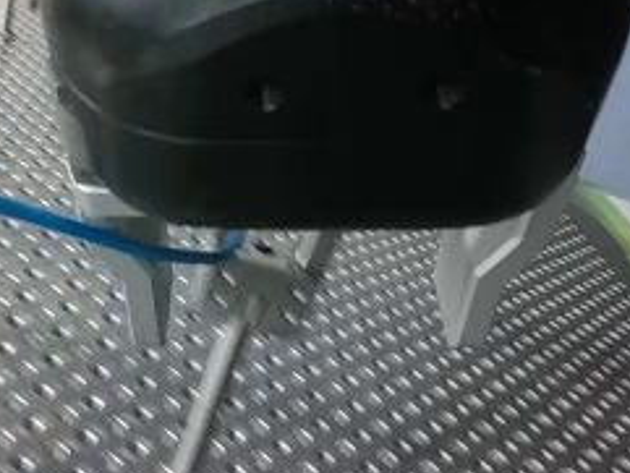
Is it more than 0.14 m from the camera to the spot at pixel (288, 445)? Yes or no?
yes
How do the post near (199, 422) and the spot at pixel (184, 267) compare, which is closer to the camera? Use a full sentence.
For the post near (199, 422) versus the spot at pixel (184, 267), closer to the camera is the post near (199, 422).
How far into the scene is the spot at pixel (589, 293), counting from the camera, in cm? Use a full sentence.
Relative to the camera, the spot at pixel (589, 293) sits at a depth of 60.5 cm.
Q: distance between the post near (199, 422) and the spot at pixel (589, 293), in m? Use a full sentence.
A string stretched from the post near (199, 422) to the spot at pixel (589, 293) would measure 0.445 m.
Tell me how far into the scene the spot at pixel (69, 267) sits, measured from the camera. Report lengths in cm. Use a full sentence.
The spot at pixel (69, 267) appears at a camera distance of 38.7 cm.
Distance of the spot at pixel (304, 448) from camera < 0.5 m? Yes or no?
yes
